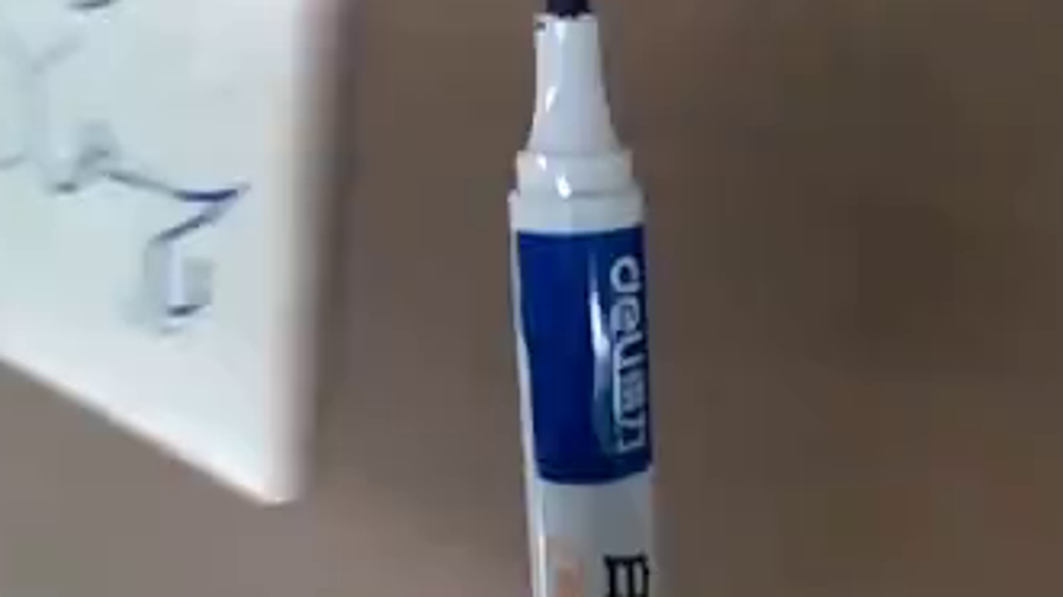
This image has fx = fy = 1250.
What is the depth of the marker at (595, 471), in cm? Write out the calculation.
True span ~ 1.3 cm
Opposite edges: (529, 474), (651, 469)
Span in the image = sqrt((651 - 529)**2 + (474 - 469)**2) = 122 px
Depth = focal length * true span / span in the image = 1250 * 1.3 / 122 = 13.3 cm
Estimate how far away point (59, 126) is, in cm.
31.9
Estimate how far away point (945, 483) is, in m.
0.24
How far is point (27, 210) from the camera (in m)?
0.34
